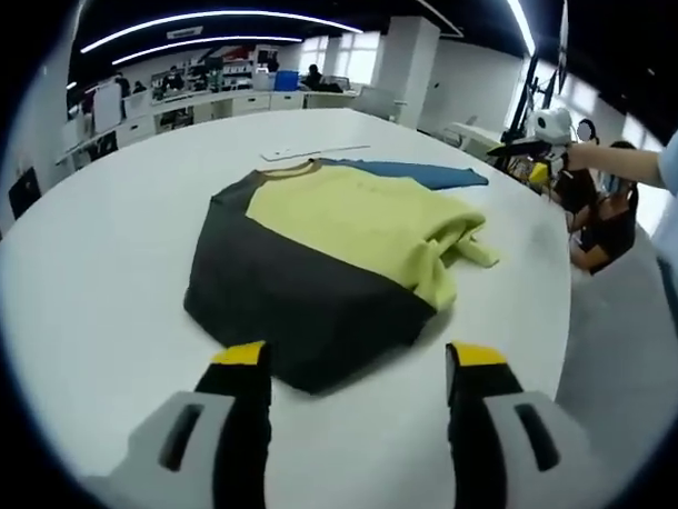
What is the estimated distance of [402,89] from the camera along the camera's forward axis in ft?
11.176

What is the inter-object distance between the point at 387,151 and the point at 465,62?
5104 mm

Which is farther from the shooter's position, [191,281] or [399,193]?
[399,193]

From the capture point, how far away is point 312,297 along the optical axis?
0.175 metres

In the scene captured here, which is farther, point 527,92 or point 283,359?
point 527,92

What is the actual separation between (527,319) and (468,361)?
201 mm

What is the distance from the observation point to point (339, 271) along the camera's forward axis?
19.1 centimetres

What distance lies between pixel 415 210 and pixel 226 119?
33.90 inches

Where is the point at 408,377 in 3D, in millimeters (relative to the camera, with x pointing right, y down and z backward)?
(52, 96, -158)

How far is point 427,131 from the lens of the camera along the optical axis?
4477mm

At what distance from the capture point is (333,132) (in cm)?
64.9

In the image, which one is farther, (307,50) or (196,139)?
(307,50)

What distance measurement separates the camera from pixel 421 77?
3.302 meters

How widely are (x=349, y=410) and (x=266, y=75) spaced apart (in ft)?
10.168

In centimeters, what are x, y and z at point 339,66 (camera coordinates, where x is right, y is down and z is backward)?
(-8.9, -486.2, -462.5)

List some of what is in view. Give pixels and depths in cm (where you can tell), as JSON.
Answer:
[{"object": "garment", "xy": [325, 269], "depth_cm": 19.6}, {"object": "white worktop", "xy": [89, 286]}]

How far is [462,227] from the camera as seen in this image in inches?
9.88

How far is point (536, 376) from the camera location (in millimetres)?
148
